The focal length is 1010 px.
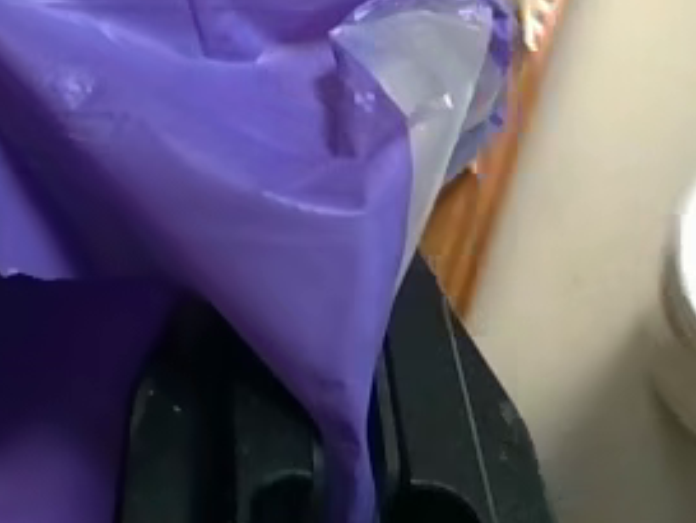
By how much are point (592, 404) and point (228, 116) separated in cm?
22.9

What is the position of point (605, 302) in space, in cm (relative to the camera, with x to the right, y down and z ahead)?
(7.2, 1.1, 30.0)

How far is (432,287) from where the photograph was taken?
8.7 centimetres

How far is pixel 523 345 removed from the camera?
301mm

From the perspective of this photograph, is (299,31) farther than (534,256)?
No

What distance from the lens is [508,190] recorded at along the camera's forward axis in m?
0.32

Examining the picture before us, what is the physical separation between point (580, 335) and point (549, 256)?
25mm

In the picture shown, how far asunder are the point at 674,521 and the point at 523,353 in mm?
57

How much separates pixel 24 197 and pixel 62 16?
0.054 ft

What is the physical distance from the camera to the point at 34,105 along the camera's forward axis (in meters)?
0.08

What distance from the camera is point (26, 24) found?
0.272ft

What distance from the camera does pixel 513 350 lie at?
301 mm

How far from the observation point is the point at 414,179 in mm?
80

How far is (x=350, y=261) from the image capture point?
0.250 ft

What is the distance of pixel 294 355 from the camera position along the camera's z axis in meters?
0.08

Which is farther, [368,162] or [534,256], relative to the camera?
[534,256]

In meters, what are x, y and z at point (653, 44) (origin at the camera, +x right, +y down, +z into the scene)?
(0.095, -0.068, 0.319)

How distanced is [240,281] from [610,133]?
0.841 ft

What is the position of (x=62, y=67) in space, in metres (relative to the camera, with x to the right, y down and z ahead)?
(-0.024, -0.016, 0.081)

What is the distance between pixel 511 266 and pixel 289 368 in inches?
9.40
